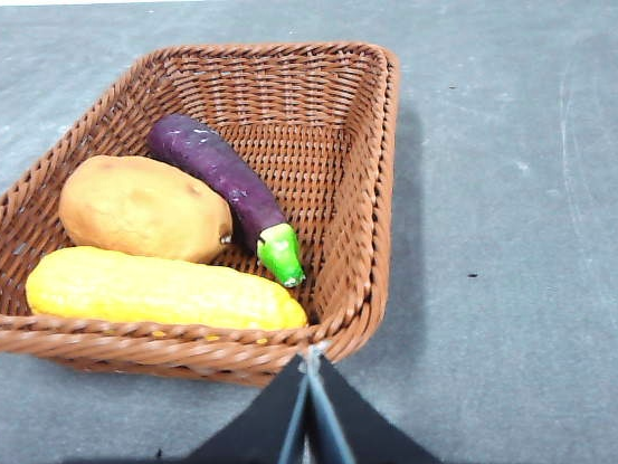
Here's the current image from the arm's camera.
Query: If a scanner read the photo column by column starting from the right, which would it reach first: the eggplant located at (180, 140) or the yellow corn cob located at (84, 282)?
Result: the eggplant
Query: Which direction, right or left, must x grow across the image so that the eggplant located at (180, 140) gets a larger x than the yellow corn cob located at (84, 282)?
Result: right
